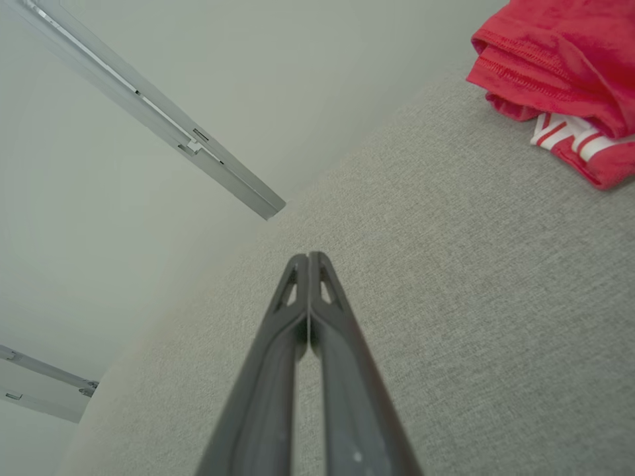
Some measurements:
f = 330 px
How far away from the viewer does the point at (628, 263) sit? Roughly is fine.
6 in.
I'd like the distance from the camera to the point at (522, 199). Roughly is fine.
8 in.
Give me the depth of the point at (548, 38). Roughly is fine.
8 in.
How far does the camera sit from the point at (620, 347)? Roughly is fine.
5 in.
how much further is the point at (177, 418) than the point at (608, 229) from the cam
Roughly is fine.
6 in.
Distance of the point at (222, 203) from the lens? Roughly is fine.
31 in.
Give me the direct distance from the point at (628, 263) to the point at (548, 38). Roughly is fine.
6 in.
